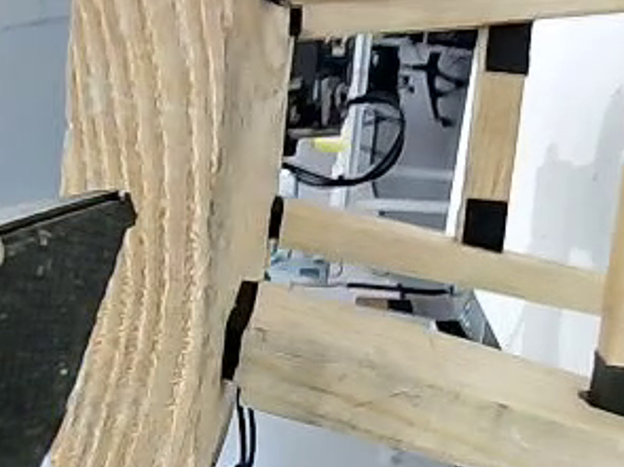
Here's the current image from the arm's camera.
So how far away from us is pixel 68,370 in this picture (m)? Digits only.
0.094
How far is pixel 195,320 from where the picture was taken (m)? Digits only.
0.131
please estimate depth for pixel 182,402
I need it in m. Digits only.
0.135
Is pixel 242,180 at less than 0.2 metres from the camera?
yes
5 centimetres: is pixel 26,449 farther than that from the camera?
yes
